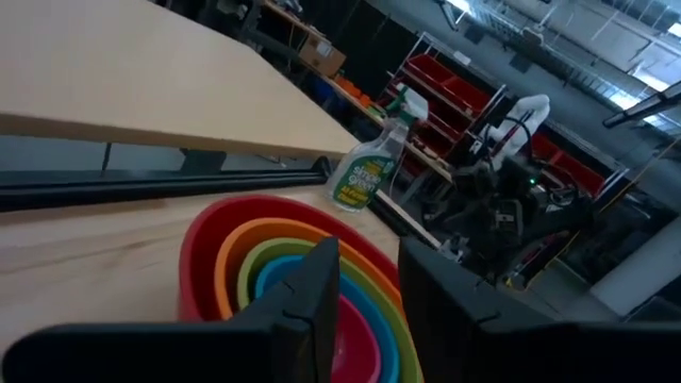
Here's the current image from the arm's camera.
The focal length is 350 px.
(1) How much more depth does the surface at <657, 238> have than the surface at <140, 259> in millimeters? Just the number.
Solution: 4269
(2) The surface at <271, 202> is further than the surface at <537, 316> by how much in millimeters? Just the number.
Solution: 299
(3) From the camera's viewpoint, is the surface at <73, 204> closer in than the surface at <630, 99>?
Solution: yes
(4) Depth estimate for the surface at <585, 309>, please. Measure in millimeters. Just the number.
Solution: 4649
